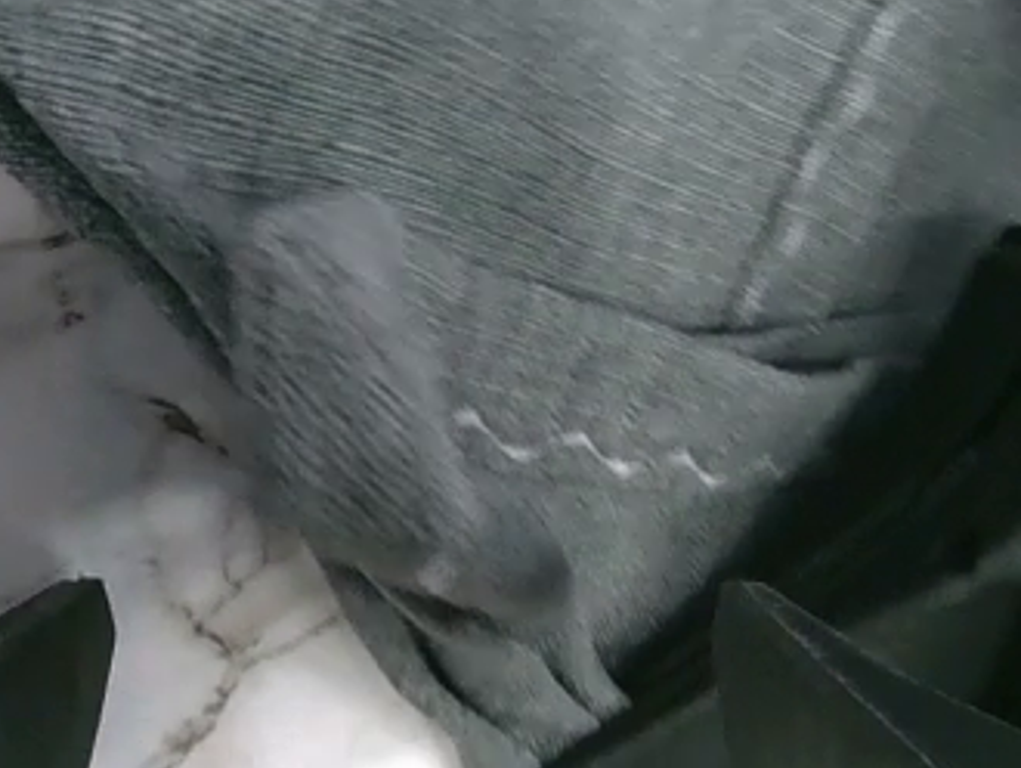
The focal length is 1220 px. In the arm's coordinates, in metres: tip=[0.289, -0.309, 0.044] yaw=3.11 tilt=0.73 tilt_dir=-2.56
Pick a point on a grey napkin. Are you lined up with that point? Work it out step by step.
Grey napkin: pixel (536, 75)
Spot straight below the gripper: (287, 513)
Error right in the picture ≈ 0.031 m
Error up in the picture ≈ 0.059 m
Picture right, in the arm's axes = (cos(yaw), sin(yaw)) = (cos(3.11), sin(3.11)) = (-1.000, 0.032)
Picture up, in the arm's axes = (-sin(yaw), cos(yaw)) = (-0.032, -1.000)
Move = error right × picture right + error up × picture up = 0.031 × (-1.000, 0.032) + 0.059 × (-0.032, -1.000) = (-0.033, -0.058) m
Goal = tip + move = (0.289, -0.309) + (-0.033, -0.058) = (0.256, -0.367) m
Distance to move = √((-0.033)² + (-0.058)²) = 0.067 m
Lined up (within 0.02 m)? 0.067 ≥ 0.02, so no
